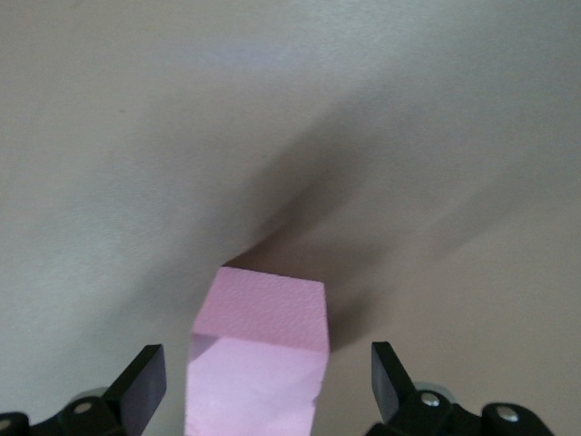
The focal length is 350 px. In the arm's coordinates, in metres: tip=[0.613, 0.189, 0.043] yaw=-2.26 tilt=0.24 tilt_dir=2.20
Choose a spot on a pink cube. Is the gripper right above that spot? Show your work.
Pink cube: pixel (263, 336)
Spot straight below the gripper: (269, 347)
Gap right in the image ≈ -0.001 m
Gap up in the image ≈ 0.014 m
Image right, in the arm's axes = (cos(yaw), sin(yaw)) = (cos(-2.26), sin(-2.26)) = (-0.636, -0.772)
Image up, in the arm's axes = (-sin(yaw), cos(yaw)) = (0.772, -0.636)
Move = gap right × image right + gap up × image up = -0.001 × (-0.636, -0.772) + 0.014 × (0.772, -0.636) = (0.011, -0.008) m
Goal = tip + move = (0.613, 0.189) + (0.011, -0.008) = (0.624, 0.181) m
Length of the move = √(0.011² + (-0.008)²) = 0.014 m
Lined up (within 0.02 m)? 0.014 < 0.02, so yes
